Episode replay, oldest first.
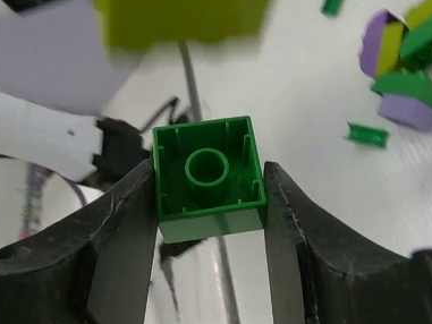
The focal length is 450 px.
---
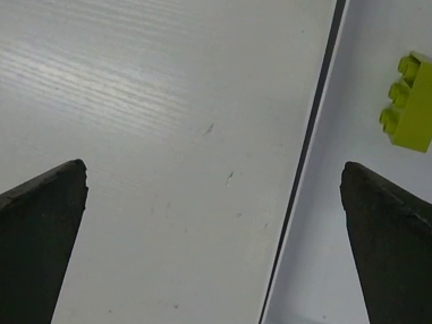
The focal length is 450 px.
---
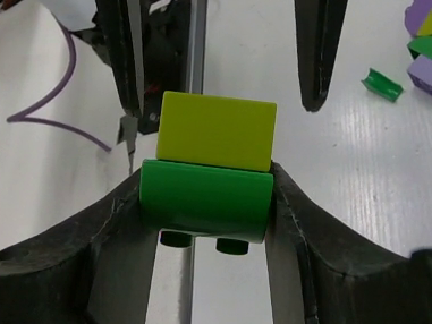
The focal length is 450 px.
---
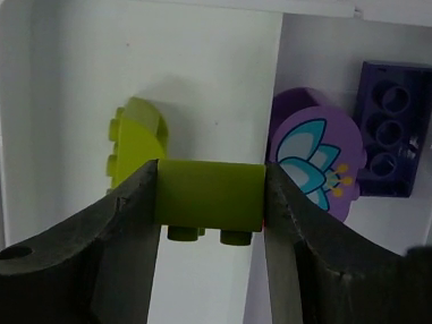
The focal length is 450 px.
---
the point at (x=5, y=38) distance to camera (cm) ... 16
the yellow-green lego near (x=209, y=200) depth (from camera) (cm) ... 14
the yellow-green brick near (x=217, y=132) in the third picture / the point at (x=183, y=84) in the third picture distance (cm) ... 45
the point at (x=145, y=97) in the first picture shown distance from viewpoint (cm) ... 78
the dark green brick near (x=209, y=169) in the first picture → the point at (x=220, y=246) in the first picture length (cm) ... 40
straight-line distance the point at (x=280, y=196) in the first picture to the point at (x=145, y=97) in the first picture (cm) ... 70
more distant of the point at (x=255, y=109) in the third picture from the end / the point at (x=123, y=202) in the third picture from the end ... point at (x=123, y=202) in the third picture from the end
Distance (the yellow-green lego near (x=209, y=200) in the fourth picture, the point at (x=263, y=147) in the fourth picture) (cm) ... 5
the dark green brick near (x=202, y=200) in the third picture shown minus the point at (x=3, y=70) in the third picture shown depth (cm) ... -79
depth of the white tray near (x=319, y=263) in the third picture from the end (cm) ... 32
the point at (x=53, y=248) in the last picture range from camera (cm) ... 8
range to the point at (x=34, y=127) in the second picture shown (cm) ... 32
